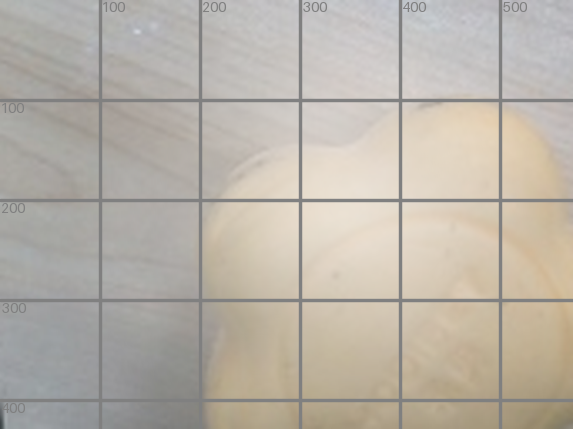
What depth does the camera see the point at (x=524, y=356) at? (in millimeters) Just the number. 93
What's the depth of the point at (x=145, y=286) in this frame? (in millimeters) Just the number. 126
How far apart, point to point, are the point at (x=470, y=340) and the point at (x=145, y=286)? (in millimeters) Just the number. 59
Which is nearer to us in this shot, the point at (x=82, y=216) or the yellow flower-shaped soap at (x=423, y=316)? yellow flower-shaped soap at (x=423, y=316)
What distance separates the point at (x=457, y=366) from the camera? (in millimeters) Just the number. 93
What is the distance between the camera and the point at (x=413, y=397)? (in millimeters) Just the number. 94
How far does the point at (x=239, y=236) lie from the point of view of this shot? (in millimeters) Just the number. 95
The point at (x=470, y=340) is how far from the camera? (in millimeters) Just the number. 92
